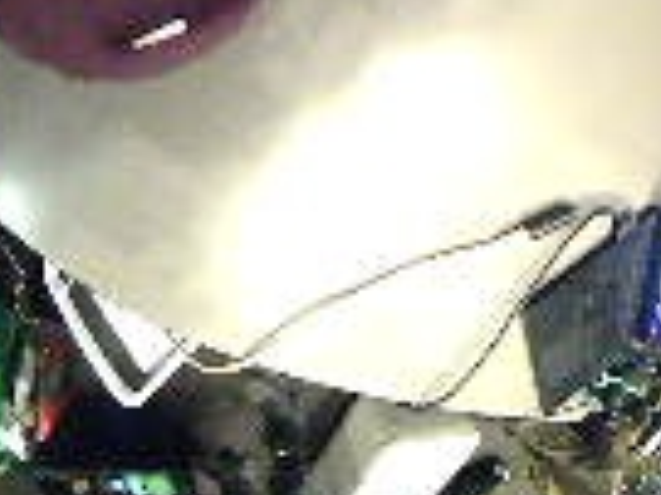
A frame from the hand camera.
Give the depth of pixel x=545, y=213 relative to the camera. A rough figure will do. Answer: The distance from the camera to pixel x=545, y=213 comes out to 309 millimeters.
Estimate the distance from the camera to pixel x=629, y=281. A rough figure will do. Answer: Seen from the camera, pixel x=629, y=281 lies at a depth of 417 millimeters.
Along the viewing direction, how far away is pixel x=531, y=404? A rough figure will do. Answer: Measured from the camera, pixel x=531, y=404 is 540 millimeters away.
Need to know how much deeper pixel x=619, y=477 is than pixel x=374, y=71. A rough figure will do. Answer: The distance from the camera to pixel x=619, y=477 minus the distance to pixel x=374, y=71 comes out to 715 millimeters.
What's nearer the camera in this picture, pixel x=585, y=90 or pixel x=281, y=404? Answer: From the camera's viewpoint, the closer of pixel x=585, y=90 and pixel x=281, y=404 is pixel x=585, y=90.
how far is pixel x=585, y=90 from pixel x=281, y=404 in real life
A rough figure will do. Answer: Between pixel x=281, y=404 and pixel x=585, y=90, the distance is 1397 millimeters.
